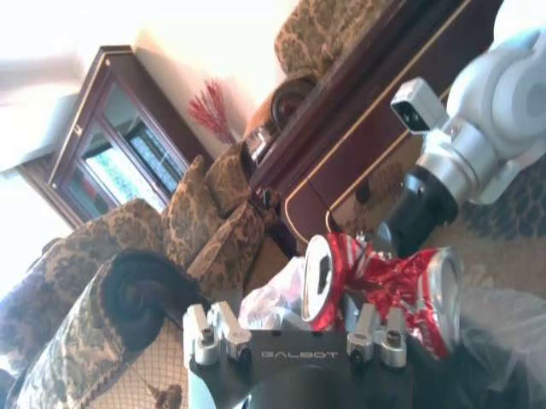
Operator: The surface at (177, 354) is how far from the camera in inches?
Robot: Approximately 32.1 inches
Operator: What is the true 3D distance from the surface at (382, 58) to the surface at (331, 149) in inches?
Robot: Approximately 7.7 inches
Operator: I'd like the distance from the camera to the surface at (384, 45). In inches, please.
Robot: Approximately 24.4 inches
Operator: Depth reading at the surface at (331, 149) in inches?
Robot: Approximately 28.5 inches
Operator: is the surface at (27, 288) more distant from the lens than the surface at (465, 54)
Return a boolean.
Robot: True
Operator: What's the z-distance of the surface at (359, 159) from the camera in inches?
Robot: Approximately 28.2 inches
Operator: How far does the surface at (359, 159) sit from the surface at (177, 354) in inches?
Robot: Approximately 26.2 inches
